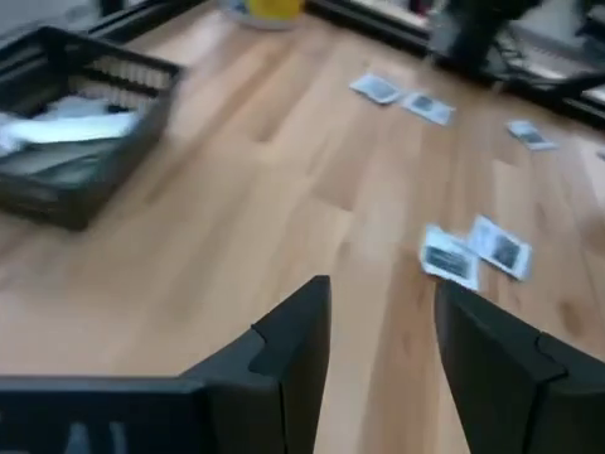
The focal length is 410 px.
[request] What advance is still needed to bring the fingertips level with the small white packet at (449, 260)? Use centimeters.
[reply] 20.9 cm
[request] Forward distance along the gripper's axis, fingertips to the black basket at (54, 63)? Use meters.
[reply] 0.244 m
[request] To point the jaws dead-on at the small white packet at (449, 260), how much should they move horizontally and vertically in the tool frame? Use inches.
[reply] 2.7 in to the right, 3.2 in down
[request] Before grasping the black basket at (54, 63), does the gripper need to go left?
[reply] yes
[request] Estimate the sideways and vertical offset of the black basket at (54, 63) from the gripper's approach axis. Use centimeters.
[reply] 24.4 cm to the left, 7.0 cm up
